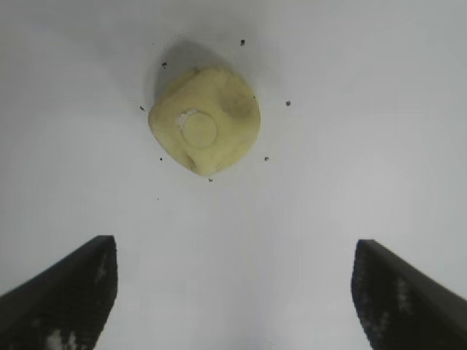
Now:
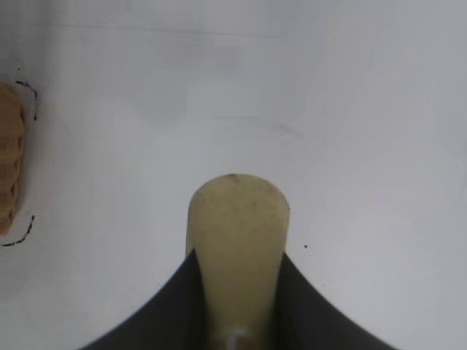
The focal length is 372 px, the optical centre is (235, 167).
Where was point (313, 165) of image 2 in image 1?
out of view
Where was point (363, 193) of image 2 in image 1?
[374, 19]
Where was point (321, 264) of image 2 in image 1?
[314, 135]
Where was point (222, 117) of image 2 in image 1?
out of view
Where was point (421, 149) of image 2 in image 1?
out of view
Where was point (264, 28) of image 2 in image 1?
out of view
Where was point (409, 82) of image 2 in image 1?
out of view
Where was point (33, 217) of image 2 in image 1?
out of view
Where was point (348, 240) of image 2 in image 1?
[352, 97]
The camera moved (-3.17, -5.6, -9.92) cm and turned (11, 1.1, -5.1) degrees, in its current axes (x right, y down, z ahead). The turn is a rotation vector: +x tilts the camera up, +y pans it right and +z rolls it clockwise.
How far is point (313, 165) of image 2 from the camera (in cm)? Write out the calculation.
Same point in image 1: out of view, so can't triangulate
Depth ~ 31.9 cm
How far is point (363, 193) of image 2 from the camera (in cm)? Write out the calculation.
Same point in image 1: (374, 19)
Lens distortion: small
Corrected for the turn = (374, 19) rotated by (-11, -1.1, 5.1) degrees = (368, 109)
Disparity in y = 109 - 193 = -84 px
Pixels from centre = 109 - 167 = -58 px
Depth = (focal length * move down - pixels from centre * move ahead) / disparity = (372 * (-5.6) - (-58) * (-9.92)) / (-84) = (-2083.2 - 575.36) / (-84) = -2658.56 / (-84) = 31.6 cm
